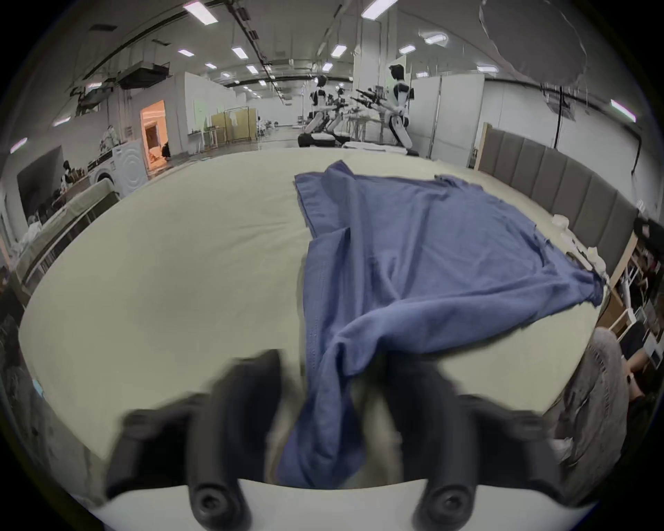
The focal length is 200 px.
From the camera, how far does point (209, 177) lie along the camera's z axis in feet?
1.538

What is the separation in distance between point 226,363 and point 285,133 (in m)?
7.563

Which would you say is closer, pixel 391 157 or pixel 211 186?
pixel 211 186

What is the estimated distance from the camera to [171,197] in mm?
368

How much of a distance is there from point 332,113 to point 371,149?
3926 millimetres

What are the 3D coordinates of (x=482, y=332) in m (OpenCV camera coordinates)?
(0.111, 0.049, 0.112)

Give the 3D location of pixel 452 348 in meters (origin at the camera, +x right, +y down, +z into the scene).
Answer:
(0.080, 0.055, 0.108)

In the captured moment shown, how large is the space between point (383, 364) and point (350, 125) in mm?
5254

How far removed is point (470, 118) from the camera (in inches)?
68.28

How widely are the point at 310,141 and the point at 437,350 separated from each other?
3837mm

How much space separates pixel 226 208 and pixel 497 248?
41.4 centimetres

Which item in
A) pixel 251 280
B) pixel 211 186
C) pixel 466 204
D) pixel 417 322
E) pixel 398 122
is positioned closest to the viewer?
pixel 417 322

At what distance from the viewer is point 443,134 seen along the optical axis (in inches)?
93.82

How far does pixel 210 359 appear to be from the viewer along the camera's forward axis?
0.353 ft

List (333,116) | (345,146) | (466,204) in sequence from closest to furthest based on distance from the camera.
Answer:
(466,204)
(345,146)
(333,116)

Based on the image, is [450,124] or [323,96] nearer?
[450,124]

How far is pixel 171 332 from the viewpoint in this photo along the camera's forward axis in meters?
0.117

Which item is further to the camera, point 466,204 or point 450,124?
point 450,124

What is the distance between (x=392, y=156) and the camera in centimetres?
82.8

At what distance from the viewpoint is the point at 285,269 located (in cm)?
18.0

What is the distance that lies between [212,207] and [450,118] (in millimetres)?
3520

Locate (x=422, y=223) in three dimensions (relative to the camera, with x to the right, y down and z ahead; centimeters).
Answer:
(11.8, -5.6, 23.7)

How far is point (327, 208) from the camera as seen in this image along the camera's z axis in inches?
10.15
